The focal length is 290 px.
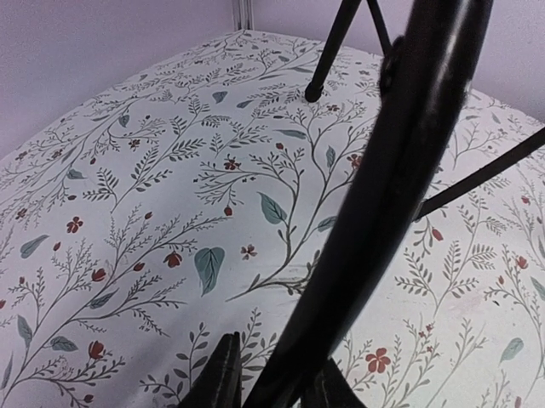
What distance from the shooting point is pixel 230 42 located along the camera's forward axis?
48.5 centimetres

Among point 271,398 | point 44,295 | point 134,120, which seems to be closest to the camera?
point 271,398

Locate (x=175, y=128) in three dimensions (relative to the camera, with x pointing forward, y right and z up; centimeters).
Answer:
(28.4, -9.8, 7.4)

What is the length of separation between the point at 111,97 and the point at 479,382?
1.614 ft

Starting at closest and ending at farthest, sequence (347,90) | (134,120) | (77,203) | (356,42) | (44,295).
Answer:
(44,295), (77,203), (134,120), (347,90), (356,42)

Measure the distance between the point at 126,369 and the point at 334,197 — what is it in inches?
7.10

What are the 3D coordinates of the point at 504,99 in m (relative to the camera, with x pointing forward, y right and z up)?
(0.375, 0.414, 0.179)

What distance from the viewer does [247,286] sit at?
0.17m

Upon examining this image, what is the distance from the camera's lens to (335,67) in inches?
15.17

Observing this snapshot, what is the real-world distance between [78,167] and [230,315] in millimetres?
219

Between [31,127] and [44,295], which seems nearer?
[44,295]

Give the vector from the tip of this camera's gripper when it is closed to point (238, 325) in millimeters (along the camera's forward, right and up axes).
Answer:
(56, -18, -17)

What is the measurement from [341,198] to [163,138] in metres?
0.18

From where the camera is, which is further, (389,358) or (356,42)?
(356,42)

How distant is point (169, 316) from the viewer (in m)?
0.15

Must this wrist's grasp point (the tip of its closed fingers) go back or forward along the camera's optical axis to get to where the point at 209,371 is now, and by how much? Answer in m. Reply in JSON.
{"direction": "back", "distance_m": 0.024}

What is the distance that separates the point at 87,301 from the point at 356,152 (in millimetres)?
243

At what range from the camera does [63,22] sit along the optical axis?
0.28 meters

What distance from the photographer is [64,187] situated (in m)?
0.23

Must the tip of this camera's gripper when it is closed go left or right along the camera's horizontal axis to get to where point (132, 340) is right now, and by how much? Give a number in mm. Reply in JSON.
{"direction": "left", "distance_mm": 80}

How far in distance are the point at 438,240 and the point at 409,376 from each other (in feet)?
0.33

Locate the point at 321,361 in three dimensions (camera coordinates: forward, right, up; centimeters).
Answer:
(6.1, 1.2, -3.8)

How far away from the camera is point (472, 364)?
12.1cm

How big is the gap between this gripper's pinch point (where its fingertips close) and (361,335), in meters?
0.07

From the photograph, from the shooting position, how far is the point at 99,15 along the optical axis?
32.3 cm

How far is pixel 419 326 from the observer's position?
0.14m

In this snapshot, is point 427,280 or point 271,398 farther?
point 427,280
